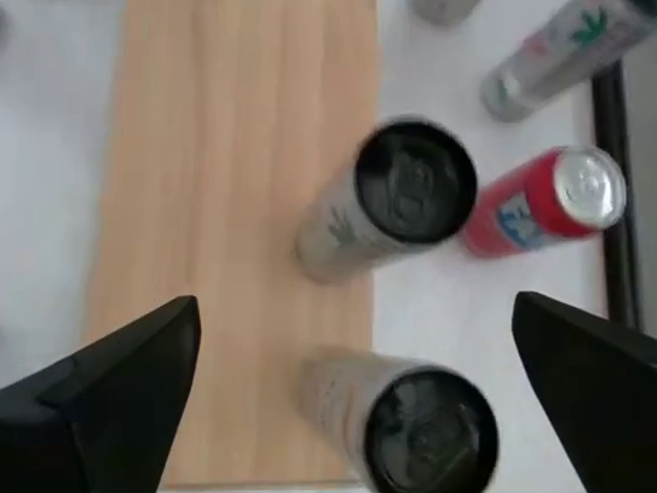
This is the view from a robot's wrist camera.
Input: how about point (x=278, y=32), is it farther than 60 cm from the camera
Output: no
Input: how about point (x=359, y=431), is it farther than 8.7 cm from the camera
Output: yes
Input: how about point (x=268, y=375), is it farther than 70 cm from the camera
Output: no
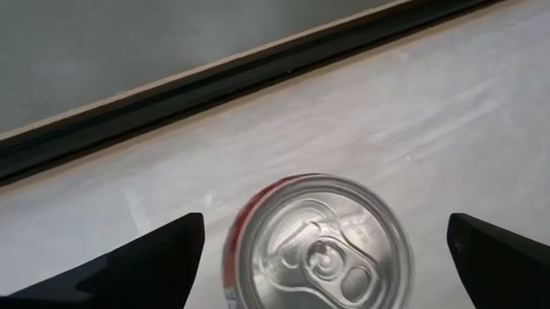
Input: how about point (x=354, y=188), is it farther than 24 cm from the camera
Output: no
Input: how about point (x=526, y=74), is it farther than 15 cm from the camera
Output: yes
Input: how about point (x=515, y=218), is it farther than 50 cm from the camera
Output: no
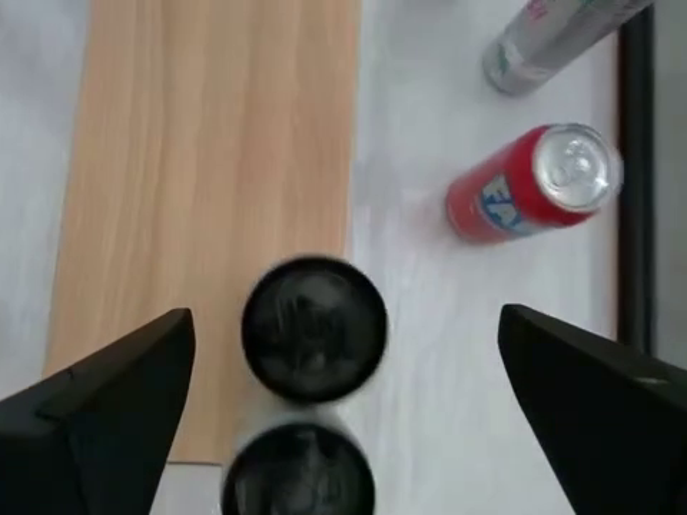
Input: how about point (x=596, y=93), is it farther than 26 cm from the camera
Output: yes
Input: how about point (x=321, y=366), is it farther than 40 cm from the camera
Output: no
Input: how about point (x=537, y=142), is it farther than 10 cm from the camera
Output: yes
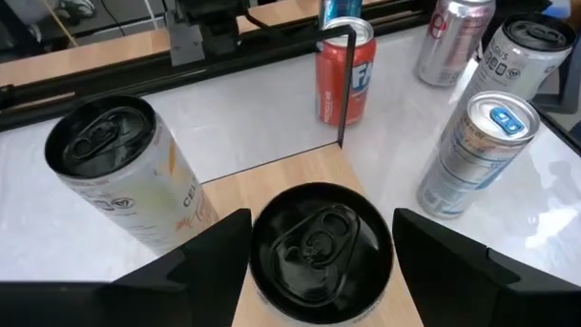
Input: how about point (x=460, y=133), is it farther than 60 cm from the camera
Output: no
Input: how about point (x=491, y=319), is it farther than 2.7 cm from the camera
Output: yes
Input: how about point (x=358, y=266), is it farther than 7 cm from the camera
Output: yes
